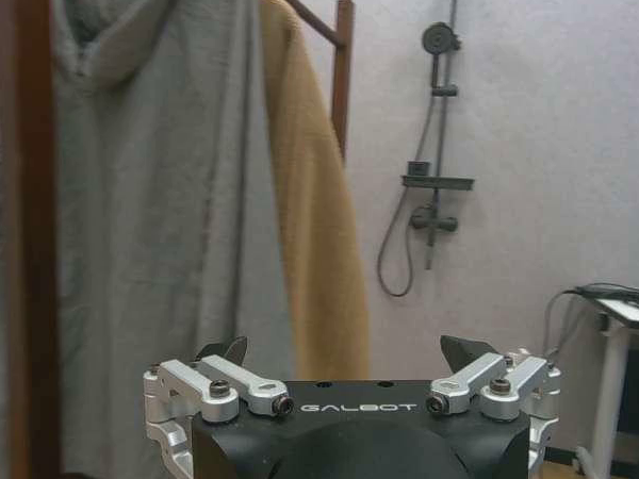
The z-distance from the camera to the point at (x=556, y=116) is 1.61 m.
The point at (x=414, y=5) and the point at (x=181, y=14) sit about 1.62 m from each other.
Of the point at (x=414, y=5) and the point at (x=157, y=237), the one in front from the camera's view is the point at (x=157, y=237).
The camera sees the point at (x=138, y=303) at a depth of 0.43 m.
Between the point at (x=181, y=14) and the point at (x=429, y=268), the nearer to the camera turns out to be the point at (x=181, y=14).
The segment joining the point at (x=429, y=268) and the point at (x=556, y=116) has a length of 0.76 m.
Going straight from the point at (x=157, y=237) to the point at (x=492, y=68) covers 1.65 m.
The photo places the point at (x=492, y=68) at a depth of 1.66 m.
